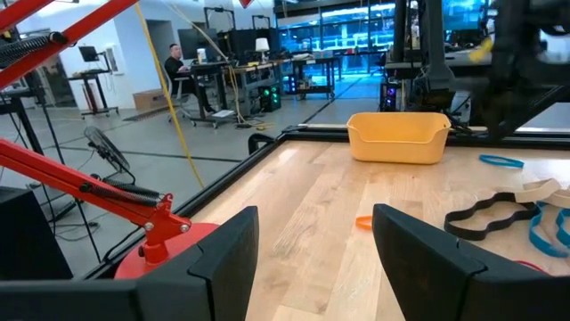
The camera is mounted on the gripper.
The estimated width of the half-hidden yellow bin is 18.5 centimetres.
